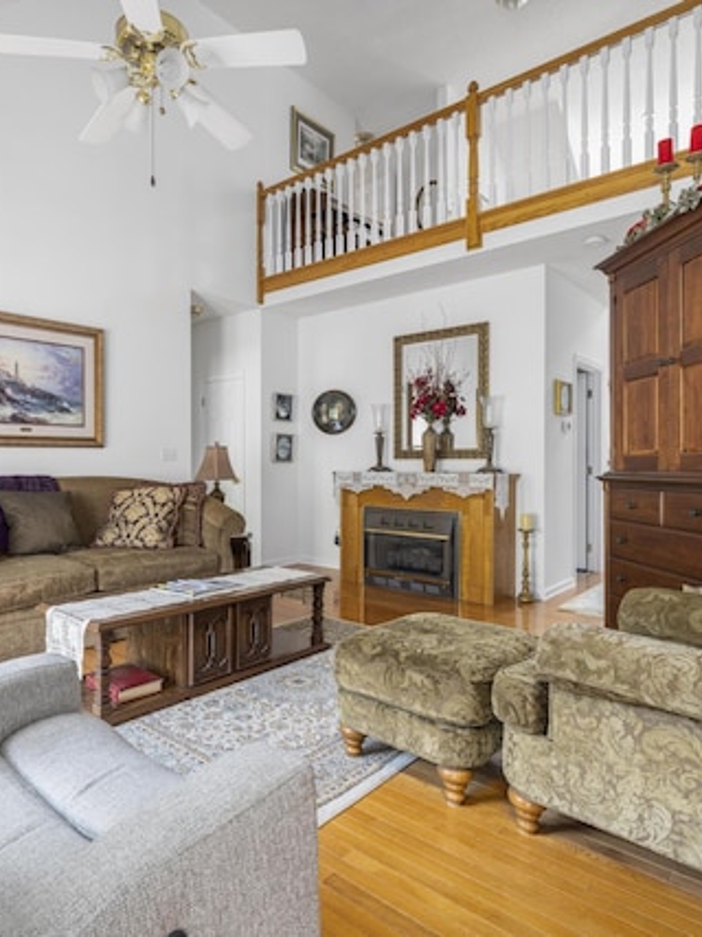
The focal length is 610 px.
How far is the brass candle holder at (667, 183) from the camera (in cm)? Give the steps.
Opposite edges: (674, 159), (664, 207)
Real size: about 20.7 cm
Size in pixels = sqrt((674 - 664)^2 + (207 - 159)^2) = 49 px
Distance from the camera = focal length * real size / size in pixels = 610 * 20.7 / 49 = 257.7 cm
